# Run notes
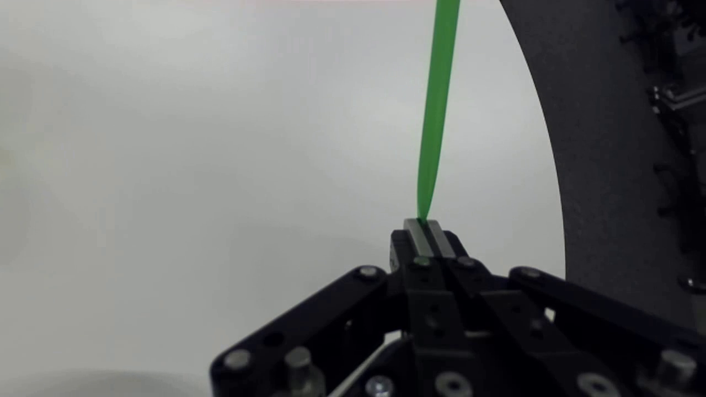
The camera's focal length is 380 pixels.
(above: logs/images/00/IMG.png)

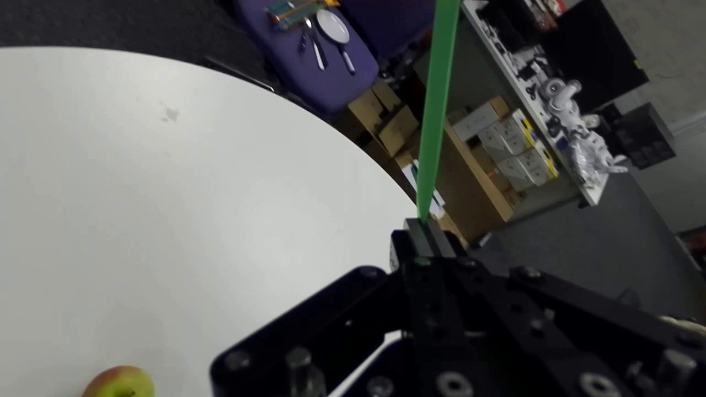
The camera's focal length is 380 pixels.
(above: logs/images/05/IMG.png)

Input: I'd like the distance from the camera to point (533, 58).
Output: about 79.5 inches
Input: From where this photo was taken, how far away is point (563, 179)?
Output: about 75.9 inches
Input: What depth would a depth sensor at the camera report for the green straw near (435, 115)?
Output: about 6.2 inches
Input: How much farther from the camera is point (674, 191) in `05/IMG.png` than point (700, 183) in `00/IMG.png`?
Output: 54.5 inches
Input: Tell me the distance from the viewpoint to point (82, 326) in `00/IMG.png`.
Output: about 10.7 inches
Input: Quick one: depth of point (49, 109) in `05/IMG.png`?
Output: about 20.4 inches
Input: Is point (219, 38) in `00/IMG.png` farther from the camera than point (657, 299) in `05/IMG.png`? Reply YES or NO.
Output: NO
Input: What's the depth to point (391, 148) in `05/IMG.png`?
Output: about 75.6 inches
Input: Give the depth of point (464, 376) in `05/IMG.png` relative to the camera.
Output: about 2.9 inches
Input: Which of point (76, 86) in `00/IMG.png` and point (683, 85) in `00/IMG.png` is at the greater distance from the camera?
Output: point (683, 85) in `00/IMG.png`
